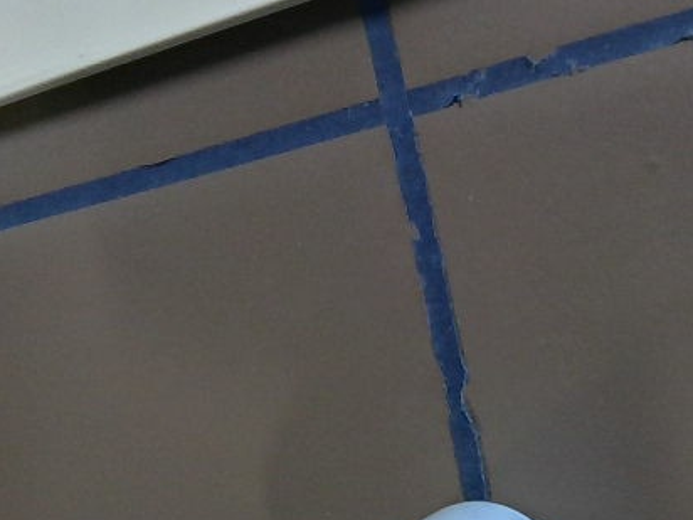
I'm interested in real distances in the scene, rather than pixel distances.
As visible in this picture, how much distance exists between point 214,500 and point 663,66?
0.219 m

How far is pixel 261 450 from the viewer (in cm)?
28.6

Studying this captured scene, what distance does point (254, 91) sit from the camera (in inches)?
11.43

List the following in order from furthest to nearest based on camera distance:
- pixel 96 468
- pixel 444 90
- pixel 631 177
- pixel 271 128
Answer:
pixel 96 468 → pixel 271 128 → pixel 444 90 → pixel 631 177

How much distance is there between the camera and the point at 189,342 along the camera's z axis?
11.69 inches

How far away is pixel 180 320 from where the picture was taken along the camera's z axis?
29.8 cm

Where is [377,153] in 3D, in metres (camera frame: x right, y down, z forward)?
(0.011, -0.037, 0.274)

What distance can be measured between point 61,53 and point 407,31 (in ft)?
0.458

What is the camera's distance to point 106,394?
30.8 cm

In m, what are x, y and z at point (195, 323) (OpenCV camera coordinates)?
(-0.056, 0.024, 0.296)

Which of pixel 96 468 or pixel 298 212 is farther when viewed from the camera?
pixel 96 468

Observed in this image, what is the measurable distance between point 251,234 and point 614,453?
148 mm

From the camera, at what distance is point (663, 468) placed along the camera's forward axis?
0.791ft

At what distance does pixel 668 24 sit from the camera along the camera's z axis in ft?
0.799

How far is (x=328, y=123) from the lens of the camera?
0.281m

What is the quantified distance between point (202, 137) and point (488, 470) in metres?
0.160

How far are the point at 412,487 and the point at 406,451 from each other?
1.2 centimetres

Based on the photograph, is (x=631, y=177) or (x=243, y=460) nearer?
(x=631, y=177)

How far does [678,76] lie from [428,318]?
114 mm

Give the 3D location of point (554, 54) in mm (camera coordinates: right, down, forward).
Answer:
(69, -68, 255)

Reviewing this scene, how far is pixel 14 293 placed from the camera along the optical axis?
12.71 inches

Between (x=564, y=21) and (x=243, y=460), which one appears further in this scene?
(x=243, y=460)

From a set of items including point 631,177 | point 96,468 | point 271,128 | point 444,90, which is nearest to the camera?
point 631,177
